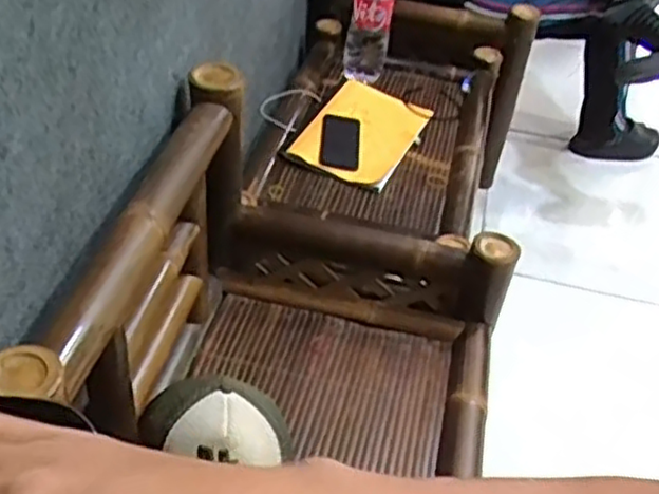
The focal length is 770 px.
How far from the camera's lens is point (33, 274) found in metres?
0.781

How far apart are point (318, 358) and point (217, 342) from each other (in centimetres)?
15.7

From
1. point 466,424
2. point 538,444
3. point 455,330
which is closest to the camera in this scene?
point 466,424

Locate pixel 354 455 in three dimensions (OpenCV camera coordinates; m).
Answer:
(0.034, 0.288, 1.060)

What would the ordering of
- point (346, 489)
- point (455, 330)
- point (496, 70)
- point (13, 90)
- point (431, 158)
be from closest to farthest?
point (346, 489), point (13, 90), point (455, 330), point (431, 158), point (496, 70)

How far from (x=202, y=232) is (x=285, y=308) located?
0.741 feet

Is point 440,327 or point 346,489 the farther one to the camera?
point 440,327

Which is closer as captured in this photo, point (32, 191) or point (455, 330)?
point (32, 191)

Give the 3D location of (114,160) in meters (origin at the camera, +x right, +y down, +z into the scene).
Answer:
(-0.259, -0.104, 0.918)

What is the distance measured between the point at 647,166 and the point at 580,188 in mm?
320

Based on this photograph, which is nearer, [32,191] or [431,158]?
[32,191]

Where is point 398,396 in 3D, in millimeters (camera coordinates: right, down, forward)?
(101, 220, 1129)

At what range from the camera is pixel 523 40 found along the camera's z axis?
1853 millimetres

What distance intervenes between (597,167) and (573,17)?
529mm

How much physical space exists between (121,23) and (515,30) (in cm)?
120.0

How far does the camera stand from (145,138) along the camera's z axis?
38.37 inches

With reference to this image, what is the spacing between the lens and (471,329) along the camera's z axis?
46.85 inches

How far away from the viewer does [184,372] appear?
3.639 feet

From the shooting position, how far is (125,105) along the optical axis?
3.004 feet

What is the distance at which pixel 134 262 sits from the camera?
0.807 metres

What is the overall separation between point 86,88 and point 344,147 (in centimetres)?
72.8

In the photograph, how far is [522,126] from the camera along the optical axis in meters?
2.243

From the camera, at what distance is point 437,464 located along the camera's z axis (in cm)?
107.1
